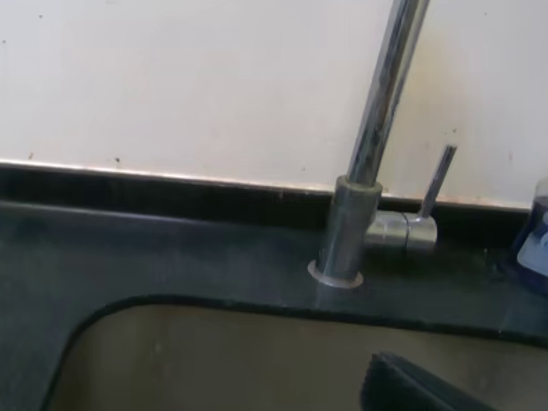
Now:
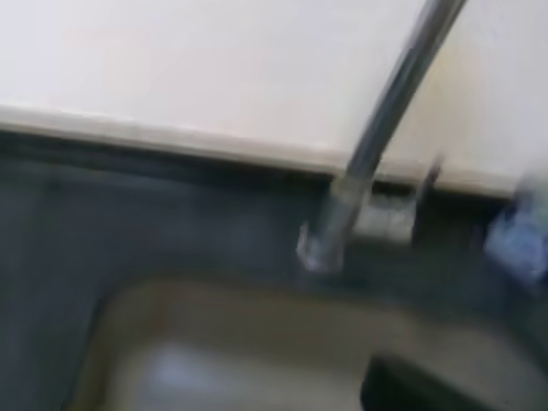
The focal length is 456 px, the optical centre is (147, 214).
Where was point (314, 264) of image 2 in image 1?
[330, 281]
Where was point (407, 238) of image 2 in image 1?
[430, 246]
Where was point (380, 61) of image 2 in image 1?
[366, 68]
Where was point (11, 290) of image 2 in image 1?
out of view
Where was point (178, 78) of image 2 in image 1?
[162, 98]
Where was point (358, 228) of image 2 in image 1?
[374, 235]
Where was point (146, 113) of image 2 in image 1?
[130, 140]
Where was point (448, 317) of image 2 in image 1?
[502, 335]
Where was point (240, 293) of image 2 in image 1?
[248, 316]
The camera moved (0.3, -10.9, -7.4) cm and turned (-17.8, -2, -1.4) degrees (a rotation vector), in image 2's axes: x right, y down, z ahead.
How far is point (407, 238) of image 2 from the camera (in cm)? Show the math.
In image 1: (430, 246)
Lens distortion: small
Corrected for the turn = (430, 246) rotated by (17.8, 2, 1.4) degrees = (461, 109)
Disparity in y = 109 - 238 = -129 px
Pixels from centre = 109 - 214 = -105 px
Depth = (focal length · move down - pixels from centre · move ahead) / disparity = (456 · (-10.9) - (-105) · (-7.4)) / (-129) = (-4970.4 - 777) / (-129) = -5747.4 / (-129) = 44.6 cm
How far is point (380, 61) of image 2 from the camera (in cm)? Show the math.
In image 1: (366, 68)
Lens distortion: small
Corrected for the turn = (366, 68) rotated by (17.8, 2, 1.4) degrees = (432, -110)
Disparity in y = -110 - 61 = -171 px
Pixels from centre = -110 - 214 = -324 px
Depth = (focal length · move down - pixels from centre · move ahead) / disparity = (456 · (-10.9) - (-324) · (-7.4)) / (-171) = (-4970.4 - 2397.6) / (-171) = -7368 / (-171) = 43.1 cm
